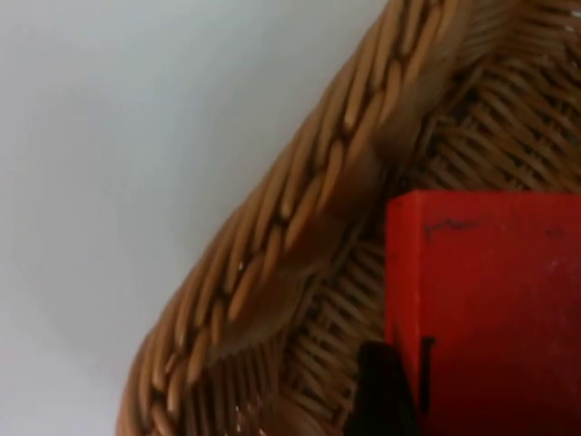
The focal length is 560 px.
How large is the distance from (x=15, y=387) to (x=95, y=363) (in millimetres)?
27

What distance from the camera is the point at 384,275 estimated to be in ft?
0.598

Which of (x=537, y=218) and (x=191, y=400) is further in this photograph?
(x=191, y=400)

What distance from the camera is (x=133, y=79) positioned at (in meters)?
0.189

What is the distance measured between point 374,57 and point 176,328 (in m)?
0.079

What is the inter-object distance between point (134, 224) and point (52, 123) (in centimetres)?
4.3

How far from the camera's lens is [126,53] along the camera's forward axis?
0.189 metres

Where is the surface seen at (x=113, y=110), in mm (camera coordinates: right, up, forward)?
(-61, 40, 188)

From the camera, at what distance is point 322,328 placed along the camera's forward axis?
181 mm

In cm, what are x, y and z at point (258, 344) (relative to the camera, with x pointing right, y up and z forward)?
(-1.1, -3.5, 16.6)

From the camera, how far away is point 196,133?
190mm

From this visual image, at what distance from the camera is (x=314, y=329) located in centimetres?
18.0

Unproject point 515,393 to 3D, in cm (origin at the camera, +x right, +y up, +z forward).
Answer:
(3.6, -2.7, 9.0)

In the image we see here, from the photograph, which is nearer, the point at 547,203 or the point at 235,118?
the point at 547,203

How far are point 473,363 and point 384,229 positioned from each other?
0.094m

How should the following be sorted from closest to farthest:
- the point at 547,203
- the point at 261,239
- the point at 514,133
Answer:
the point at 547,203 < the point at 261,239 < the point at 514,133

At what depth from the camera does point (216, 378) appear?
14.4cm

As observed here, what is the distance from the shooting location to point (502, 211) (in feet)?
0.298

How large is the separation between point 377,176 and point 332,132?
0.130 ft

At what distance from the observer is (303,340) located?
0.590ft

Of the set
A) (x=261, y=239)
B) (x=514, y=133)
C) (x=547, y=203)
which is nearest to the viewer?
(x=547, y=203)

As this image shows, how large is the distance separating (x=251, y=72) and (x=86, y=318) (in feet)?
0.328
